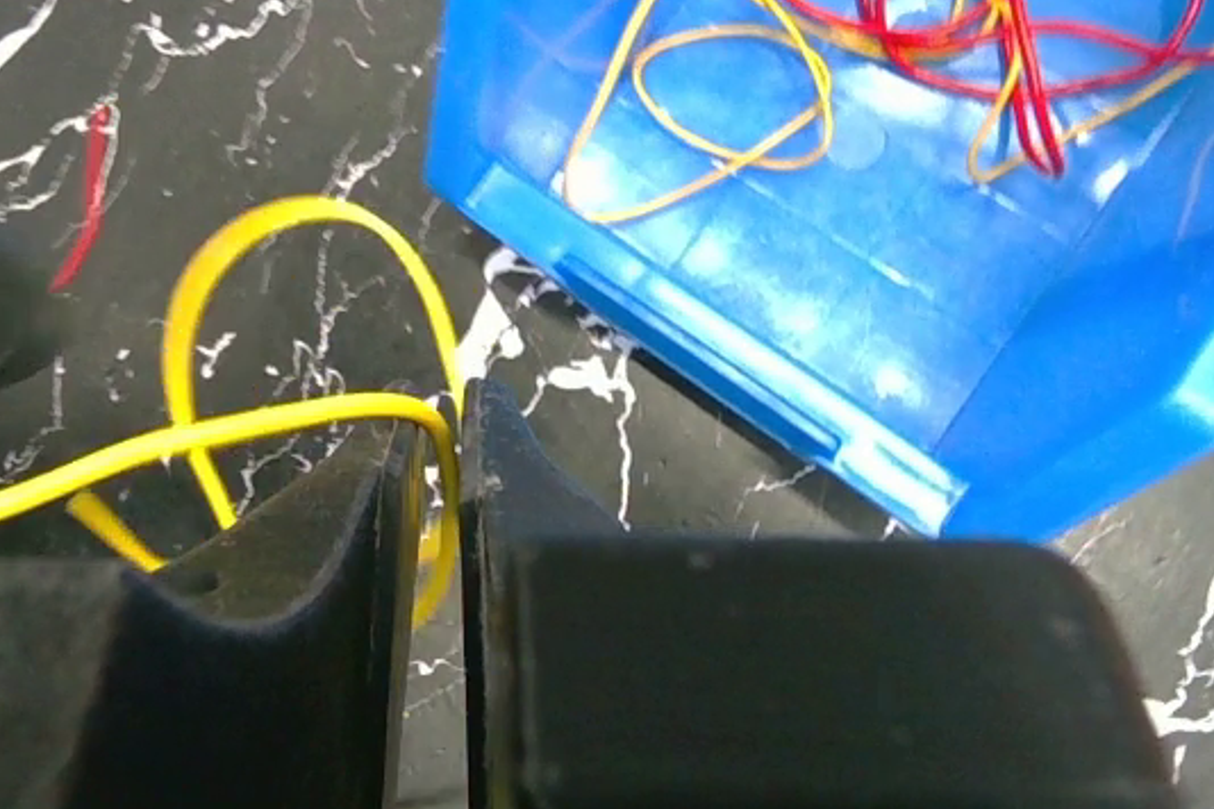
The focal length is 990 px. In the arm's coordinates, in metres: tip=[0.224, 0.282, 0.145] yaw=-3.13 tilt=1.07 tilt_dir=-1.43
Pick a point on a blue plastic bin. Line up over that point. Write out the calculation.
Blue plastic bin: at (1069, 326)
Going straight down, the gripper lands at: (569, 429)
Error right in the picture ~ 0.119 m
Error up in the picture ~ 0.019 m
Picture right, in the arm's axes = (cos(yaw), sin(yaw)) = (cos(-3.13), sin(-3.13)) = (-1.000, -0.012)
Picture up, in the arm's axes = (-sin(yaw), cos(yaw)) = (0.012, -1.000)
Move = error right * picture right + error up * picture up = 0.119 * (-1.000, -0.012) + 0.019 * (0.012, -1.000) = (-0.119, -0.020) m
Goal = tip + move = (0.224, 0.282) + (-0.119, -0.020) = (0.105, 0.262) m
Length of the move = sqrt((-0.119)**2 + (-0.020)**2) = 0.121 m
Lined up already (within 0.02 m)? 0.121 >= 0.02, so no
